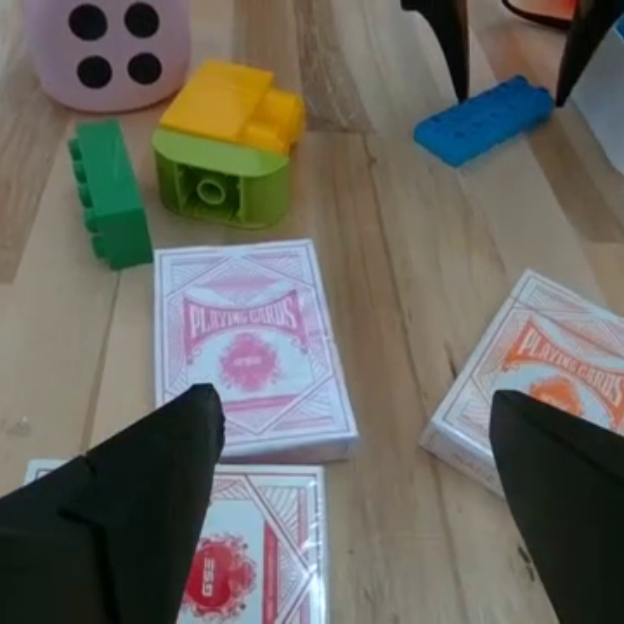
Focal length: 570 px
Relative to the gripper, is the yellow block at [227, 106] on the right or the left in this photo? left
To reach the green block at [117, 224], does the pink card pack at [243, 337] need to go left or right, judging by the image? left
From the yellow block at [227, 106], which vertical direction in the image leads to the green block at [117, 224]? Say up or down. down
In the wrist camera image, which vertical direction is the pink card pack from the yellow block at [227, 106]? Reply with down or up. down
Will moving the gripper forward by 7 cm undershoot the green block at [117, 224] at the fingertips? Answer yes or no. yes
